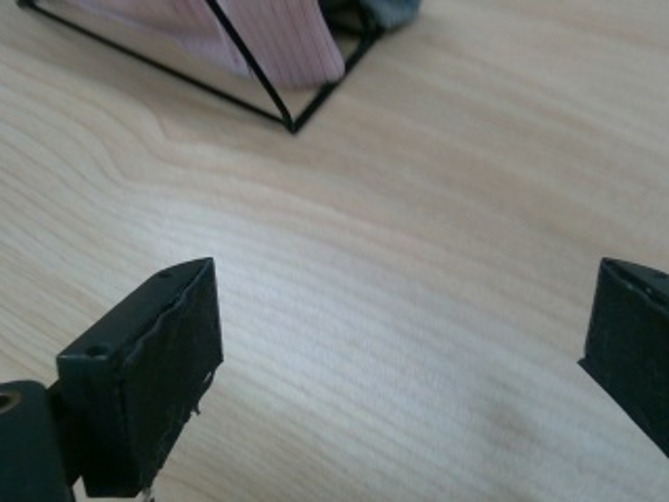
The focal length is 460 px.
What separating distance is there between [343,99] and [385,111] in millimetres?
20

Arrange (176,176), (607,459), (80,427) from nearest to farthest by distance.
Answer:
(80,427) < (607,459) < (176,176)

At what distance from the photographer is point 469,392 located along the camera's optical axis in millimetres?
143

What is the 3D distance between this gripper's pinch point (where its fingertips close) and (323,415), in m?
0.06

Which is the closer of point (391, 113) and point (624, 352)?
point (624, 352)

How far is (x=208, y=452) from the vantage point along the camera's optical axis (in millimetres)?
145

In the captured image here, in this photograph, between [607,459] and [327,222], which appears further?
[327,222]

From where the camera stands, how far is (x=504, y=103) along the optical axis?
0.19 m

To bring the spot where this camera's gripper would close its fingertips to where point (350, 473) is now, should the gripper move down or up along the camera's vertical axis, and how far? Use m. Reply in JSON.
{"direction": "down", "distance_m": 0.061}

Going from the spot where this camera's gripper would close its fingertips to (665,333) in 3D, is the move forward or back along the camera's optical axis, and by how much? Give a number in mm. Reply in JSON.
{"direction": "back", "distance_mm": 41}

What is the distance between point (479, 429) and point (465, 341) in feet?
0.09

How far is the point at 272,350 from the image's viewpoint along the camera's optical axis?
15.7 centimetres

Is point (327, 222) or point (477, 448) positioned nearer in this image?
point (477, 448)

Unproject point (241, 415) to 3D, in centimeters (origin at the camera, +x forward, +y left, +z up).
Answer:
(14.9, 3.0, -5.3)

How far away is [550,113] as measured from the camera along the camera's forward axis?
0.613ft

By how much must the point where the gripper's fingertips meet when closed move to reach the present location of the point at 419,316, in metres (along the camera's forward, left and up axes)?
(0.044, -0.013, -0.016)

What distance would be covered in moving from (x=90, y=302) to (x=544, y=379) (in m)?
0.16

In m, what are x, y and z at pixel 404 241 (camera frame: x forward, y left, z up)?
(0.169, -0.026, 0.004)

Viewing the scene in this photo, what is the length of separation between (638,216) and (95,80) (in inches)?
9.82

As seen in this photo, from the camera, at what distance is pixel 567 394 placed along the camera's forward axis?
13.9 cm

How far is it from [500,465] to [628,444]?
39 mm

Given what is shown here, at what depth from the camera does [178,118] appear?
0.21 meters

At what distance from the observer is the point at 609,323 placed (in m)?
0.09

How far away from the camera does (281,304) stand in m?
0.16

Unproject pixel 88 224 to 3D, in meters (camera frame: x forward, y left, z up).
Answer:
(0.190, 0.099, 0.011)

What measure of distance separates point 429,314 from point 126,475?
4.28 inches

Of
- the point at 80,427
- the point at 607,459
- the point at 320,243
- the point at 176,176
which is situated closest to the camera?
the point at 80,427
